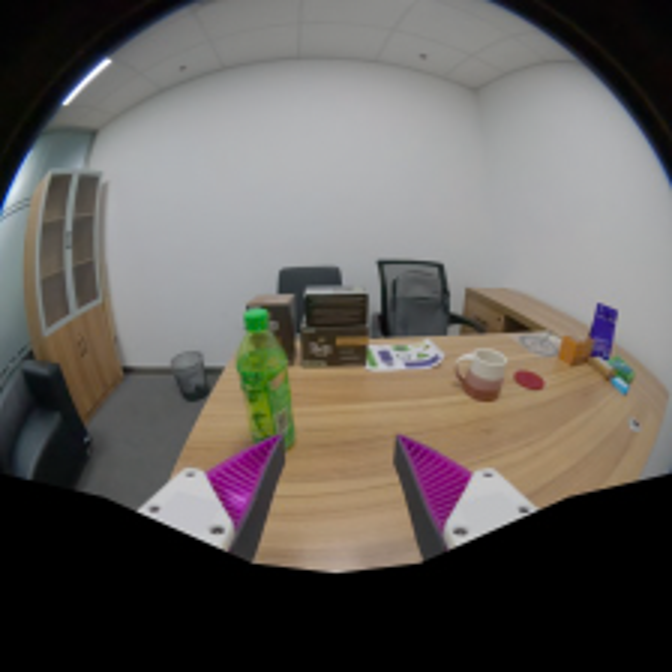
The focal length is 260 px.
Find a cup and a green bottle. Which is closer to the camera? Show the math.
Cup: at (484, 379), depth ≈ 42.2 cm
Green bottle: at (262, 361), depth ≈ 29.1 cm
Compare the depths: 29.1 < 42.2
Closer: green bottle
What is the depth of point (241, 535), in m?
0.062
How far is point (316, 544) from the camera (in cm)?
21.0
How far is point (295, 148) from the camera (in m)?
1.407
